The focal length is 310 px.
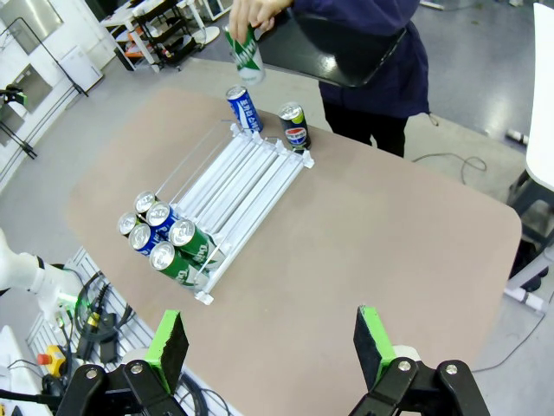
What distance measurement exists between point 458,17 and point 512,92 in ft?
3.64

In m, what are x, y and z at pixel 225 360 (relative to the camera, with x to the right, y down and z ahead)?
(-0.097, 0.268, 0.536)

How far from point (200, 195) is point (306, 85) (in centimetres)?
171.6

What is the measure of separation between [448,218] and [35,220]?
323.4cm

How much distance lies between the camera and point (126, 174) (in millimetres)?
862

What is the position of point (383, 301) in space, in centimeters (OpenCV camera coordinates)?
(18.2, 14.8, 51.4)

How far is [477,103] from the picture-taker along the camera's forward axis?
66.32 inches

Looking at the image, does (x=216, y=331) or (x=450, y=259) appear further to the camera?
(x=216, y=331)

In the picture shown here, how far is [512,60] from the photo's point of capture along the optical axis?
5.838 feet

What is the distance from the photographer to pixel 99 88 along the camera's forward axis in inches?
125.79

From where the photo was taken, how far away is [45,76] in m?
2.90

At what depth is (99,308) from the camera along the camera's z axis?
830 mm

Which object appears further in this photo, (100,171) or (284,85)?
(284,85)

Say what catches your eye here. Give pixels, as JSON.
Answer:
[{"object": "green can", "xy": [245, 52]}]

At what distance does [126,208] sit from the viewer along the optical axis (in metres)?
0.79

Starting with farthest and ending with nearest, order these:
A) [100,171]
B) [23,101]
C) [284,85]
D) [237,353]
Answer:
[23,101] > [284,85] > [100,171] > [237,353]

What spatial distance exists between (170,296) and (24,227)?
114.85 inches

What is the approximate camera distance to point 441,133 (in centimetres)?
165.2
